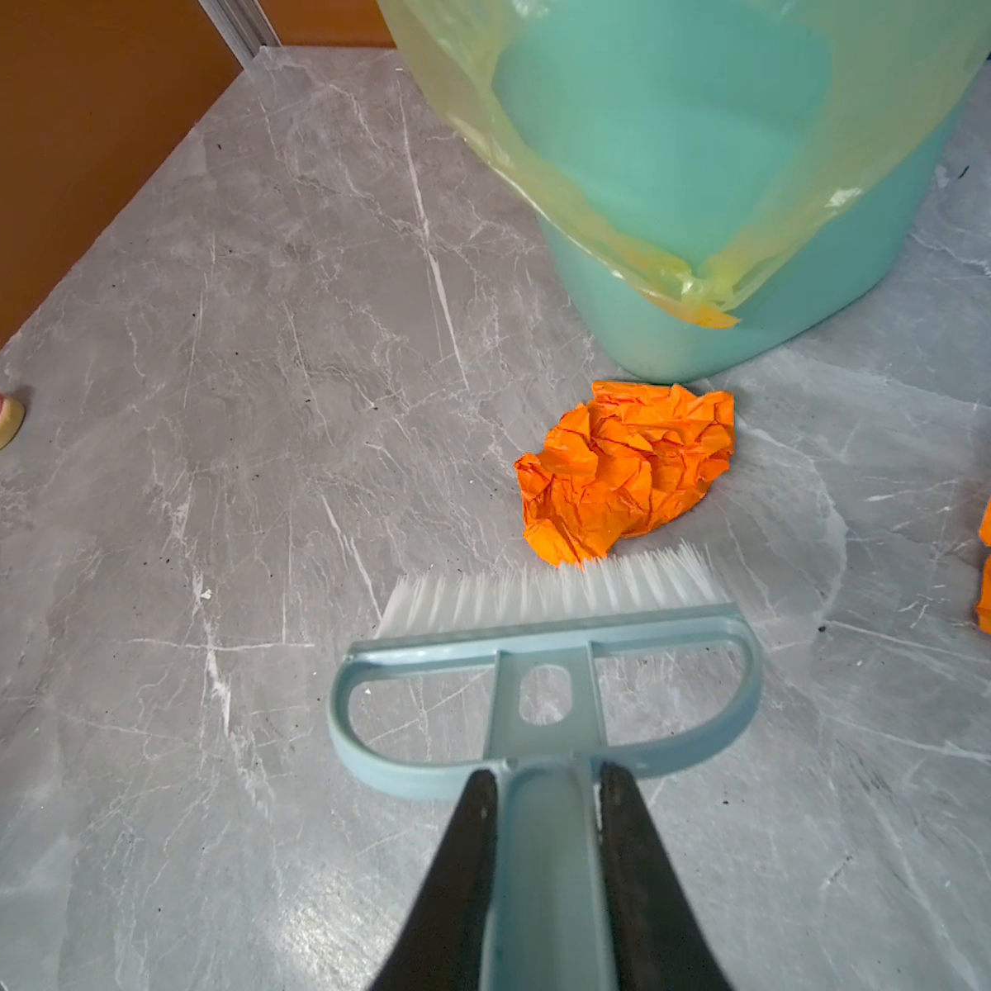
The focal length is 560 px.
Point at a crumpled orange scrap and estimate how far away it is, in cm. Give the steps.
Location: (623, 468)
Opposite edges: (536, 553), (695, 394)
Span in the image = √((695 − 536)² + (553 − 394)²) = 225 px
Actual span ≈ 11.7 cm
Distance from the camera = focal length × actual span ÷ span in the image = 560 × 11.7 ÷ 225 = 29.1 cm
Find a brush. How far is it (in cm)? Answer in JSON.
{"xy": [549, 629], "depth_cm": 13.3}
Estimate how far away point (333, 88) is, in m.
0.581
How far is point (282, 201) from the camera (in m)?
0.516
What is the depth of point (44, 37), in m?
0.535
